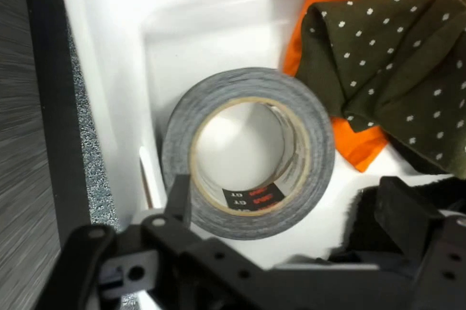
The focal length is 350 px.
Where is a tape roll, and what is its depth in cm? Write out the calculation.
Location: (321, 149)
Endpoints: (161, 166), (333, 141)
Apparent span = √((333 - 161)² + (166 - 141)²) = 174 px
Real span ≈ 11.5 cm
Distance from the camera = focal length × real span / apparent span = 350 × 11.5 / 174 = 23.1 cm
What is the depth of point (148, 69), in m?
0.25
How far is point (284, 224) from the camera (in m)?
0.25
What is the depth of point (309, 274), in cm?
9.4
